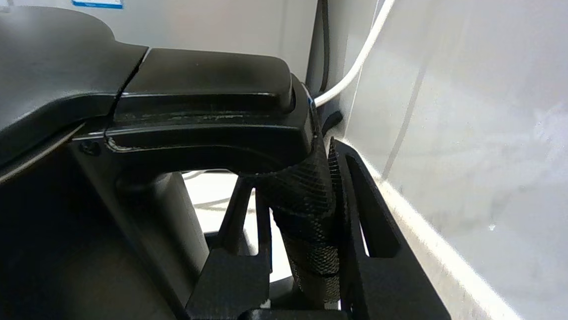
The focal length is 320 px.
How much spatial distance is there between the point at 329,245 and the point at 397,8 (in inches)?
11.24

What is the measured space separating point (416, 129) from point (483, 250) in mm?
118

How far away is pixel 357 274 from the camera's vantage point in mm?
77

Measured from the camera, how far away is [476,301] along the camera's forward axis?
9.60 inches

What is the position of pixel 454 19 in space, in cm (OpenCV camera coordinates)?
(13.6, -11.2, 26.1)

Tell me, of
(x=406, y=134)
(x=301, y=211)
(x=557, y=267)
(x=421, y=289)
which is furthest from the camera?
(x=406, y=134)

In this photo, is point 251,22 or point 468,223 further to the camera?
point 251,22

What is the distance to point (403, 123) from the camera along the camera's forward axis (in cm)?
32.2

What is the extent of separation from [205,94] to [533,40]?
0.226 metres

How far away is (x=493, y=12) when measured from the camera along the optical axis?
231 mm

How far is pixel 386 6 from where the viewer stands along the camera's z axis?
276 millimetres

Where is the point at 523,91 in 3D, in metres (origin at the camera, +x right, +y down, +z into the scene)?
(0.158, -0.045, 0.217)

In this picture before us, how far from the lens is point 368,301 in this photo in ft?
0.224

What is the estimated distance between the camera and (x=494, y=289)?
24.4 centimetres

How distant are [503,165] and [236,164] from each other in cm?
22.4

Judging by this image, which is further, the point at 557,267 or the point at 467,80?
the point at 467,80

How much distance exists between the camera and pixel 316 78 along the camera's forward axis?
434 millimetres

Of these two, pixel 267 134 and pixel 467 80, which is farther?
pixel 467 80

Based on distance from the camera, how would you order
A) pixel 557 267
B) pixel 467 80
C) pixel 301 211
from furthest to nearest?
1. pixel 467 80
2. pixel 557 267
3. pixel 301 211

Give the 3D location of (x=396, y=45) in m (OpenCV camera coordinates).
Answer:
(0.110, -0.112, 0.319)

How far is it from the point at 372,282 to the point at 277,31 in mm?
356

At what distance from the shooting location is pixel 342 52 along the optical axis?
39.3cm

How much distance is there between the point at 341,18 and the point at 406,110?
14.8 centimetres
